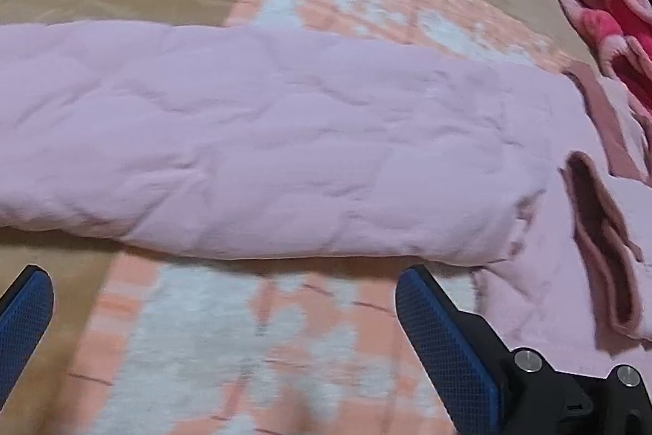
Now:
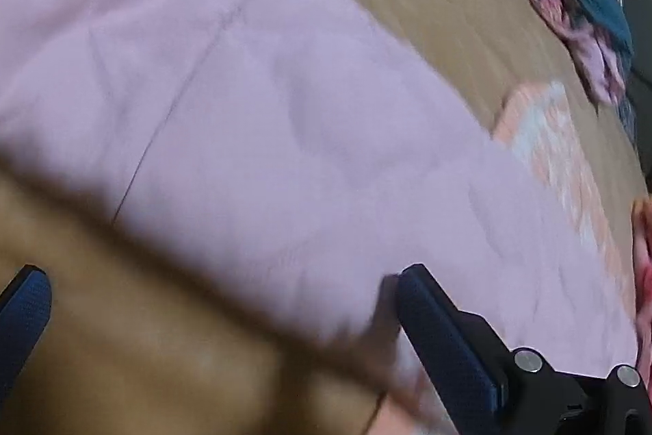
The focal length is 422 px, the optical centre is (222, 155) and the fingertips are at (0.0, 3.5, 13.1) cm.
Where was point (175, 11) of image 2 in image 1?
out of view
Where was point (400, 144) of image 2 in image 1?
[43, 96]
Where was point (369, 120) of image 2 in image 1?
[19, 99]
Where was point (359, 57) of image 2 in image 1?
[16, 63]
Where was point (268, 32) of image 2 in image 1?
out of view
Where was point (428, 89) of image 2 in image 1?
[88, 43]
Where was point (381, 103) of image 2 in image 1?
[32, 83]
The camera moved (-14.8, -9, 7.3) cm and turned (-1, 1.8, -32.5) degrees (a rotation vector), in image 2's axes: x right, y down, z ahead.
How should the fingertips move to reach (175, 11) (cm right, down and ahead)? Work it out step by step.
Match in image 1: out of view, so can't triangulate
Depth by eye ~ 14.4 cm
Right of the camera ~ -1.7 cm
Down from the camera ~ -5.2 cm
From the fingertips = (right, down, depth) - fingertips = (-1.7, -5.2, 14.4) - (0.0, 3.5, 13.1) = (-1.7, -8.7, 1.3) cm
Would closing now pinch that exact spot? no
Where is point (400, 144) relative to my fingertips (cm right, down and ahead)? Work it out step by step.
Match in image 1: (43, 96)
Lens distortion: too large to triangulate
Depth by eye ~ 15.9 cm
Right of the camera ~ 7.1 cm
Down from the camera ~ -0.4 cm
From the fingertips = (right, down, depth) - fingertips = (7.1, -0.4, 15.9) - (0.0, 3.5, 13.1) = (7.1, -3.9, 2.8) cm
Would closing now pinch that exact spot? no
